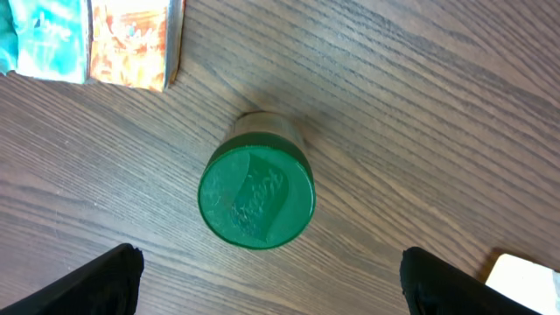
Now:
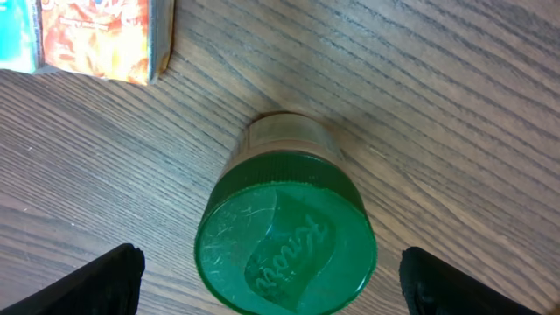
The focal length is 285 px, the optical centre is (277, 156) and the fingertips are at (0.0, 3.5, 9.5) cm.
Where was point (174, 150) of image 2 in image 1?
[178, 142]
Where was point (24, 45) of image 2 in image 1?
[79, 64]
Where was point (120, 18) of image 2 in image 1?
[146, 46]
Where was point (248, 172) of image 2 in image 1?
[232, 143]
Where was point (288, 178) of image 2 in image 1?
[256, 144]
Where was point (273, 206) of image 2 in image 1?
[248, 163]
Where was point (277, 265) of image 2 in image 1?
[252, 205]
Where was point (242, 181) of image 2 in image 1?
[228, 148]
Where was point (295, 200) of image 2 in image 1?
[261, 159]
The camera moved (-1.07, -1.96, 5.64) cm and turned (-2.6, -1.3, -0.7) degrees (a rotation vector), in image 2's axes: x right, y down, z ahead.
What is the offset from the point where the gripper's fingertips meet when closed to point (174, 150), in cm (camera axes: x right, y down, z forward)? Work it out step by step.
Same point in image 1: (178, 142)
Lens distortion: small
Without the rotation = (178, 142) rotated by (2.6, 1.3, 0.7) degrees = (185, 128)
Shift in y = 128 − 150 = -22 px
Pixels from centre = 128 − 156 = -28 px
Depth = (focal length × move down − pixels from centre × move ahead) ÷ shift = (285 × (-1.96) − (-28) × 5.64) ÷ (-22) = (-558.6 − (-157.92)) ÷ (-22) = -400.68 ÷ (-22) = 18.2 cm
Right of the camera = (x − centre x) × depth ÷ focal length = (174 − 277) × 18.2 ÷ 285 = -6.6 cm
Down from the camera = (y − centre y) × depth ÷ focal length = (150 − 156) × 18.2 ÷ 285 = -0.4 cm
Offset = (right, down, depth) − fingertips = (-6.6, -0.4, 18.2) − (0.0, 3.5, 9.5) = (-6.6, -3.9, 8.7) cm
Between the fingers? no
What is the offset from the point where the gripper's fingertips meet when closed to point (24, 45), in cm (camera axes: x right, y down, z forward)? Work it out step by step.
Same point in image 1: (79, 64)
Lens distortion: small
Without the rotation = (79, 64) rotated by (2.6, 1.3, 0.7) degrees = (87, 49)
Shift in x = 87 − 24 = 63 px
Pixels from centre = 87 − 277 = -190 px
Depth = (focal length × move right − pixels from centre × move ahead) ÷ shift = (285 × (-1.07) − (-190) × 5.64) ÷ 63 = (-304.95 − (-1071.6)) ÷ 63 = 766.65 ÷ 63 = 12.2 cm
Right of the camera ≈ -11.0 cm
Down from the camera ≈ -4.8 cm
Offset = (right, down, depth) − fingertips = (-11.0, -4.8, 12.2) − (0.0, 3.5, 9.5) = (-11.0, -8.3, 2.7) cm
Between the fingers? no
